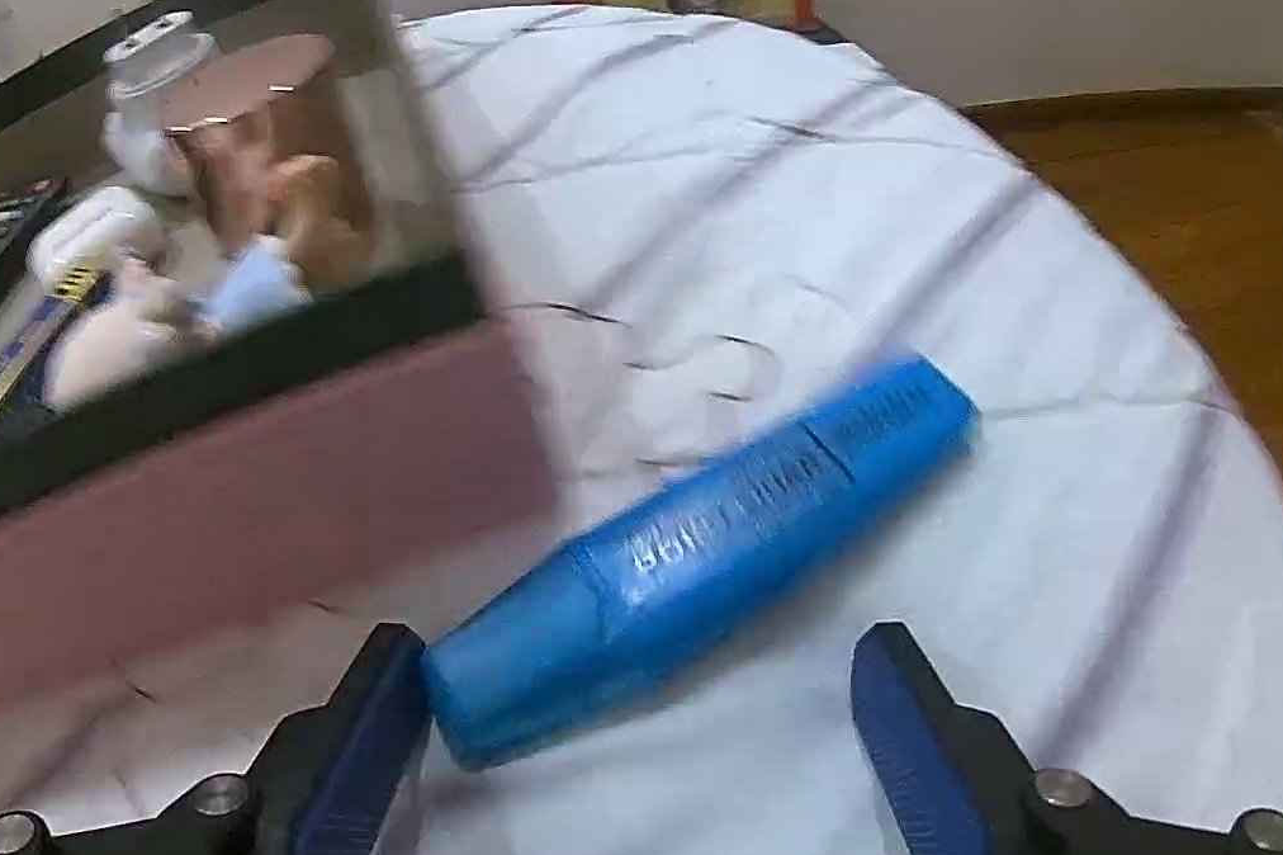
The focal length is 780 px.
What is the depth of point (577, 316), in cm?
16.9
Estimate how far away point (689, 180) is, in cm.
19.5
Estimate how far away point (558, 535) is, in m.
0.14
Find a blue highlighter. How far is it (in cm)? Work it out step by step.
Position in the image: (677, 570)
Edges: (661, 488), (738, 625)
Size in the image = √((738 − 661)² + (625 − 488)²) = 157 px
Actual size ≈ 2.4 cm
Distance from the camera = focal length × actual size / size in the image = 780 × 2.4 / 157 = 11.9 cm
